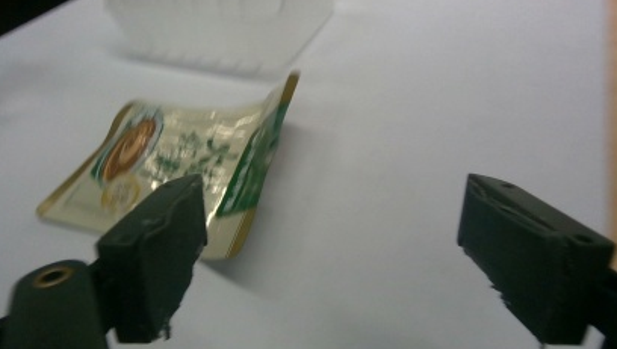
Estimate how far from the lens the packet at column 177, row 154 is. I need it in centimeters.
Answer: 23.3
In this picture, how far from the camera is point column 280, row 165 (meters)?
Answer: 0.227
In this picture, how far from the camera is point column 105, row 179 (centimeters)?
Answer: 23.2
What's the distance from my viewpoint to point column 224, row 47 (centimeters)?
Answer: 31.5
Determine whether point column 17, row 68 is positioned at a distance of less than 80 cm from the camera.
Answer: Yes
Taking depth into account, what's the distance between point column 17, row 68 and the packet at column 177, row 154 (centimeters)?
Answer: 32.9
